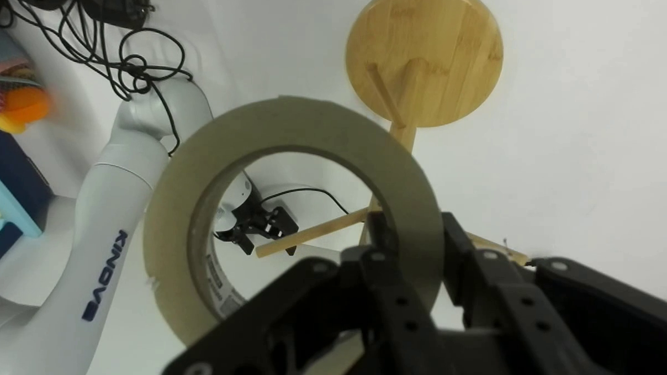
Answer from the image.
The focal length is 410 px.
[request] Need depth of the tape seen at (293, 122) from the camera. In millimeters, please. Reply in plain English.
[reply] I'd estimate 144 mm.
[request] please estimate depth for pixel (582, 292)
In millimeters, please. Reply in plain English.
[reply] The depth is 109 mm.
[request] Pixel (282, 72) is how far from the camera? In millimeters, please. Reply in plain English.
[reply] Depth: 496 mm.
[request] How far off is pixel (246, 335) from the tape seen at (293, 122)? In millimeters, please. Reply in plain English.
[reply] roughly 77 mm
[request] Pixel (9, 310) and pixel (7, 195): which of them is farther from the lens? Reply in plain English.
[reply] Pixel (7, 195), I'd say.
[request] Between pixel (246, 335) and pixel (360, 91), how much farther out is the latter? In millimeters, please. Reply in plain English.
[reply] Pixel (360, 91) sits 370 mm further back.
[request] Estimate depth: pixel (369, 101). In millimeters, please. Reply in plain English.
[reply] 467 mm, roughly.
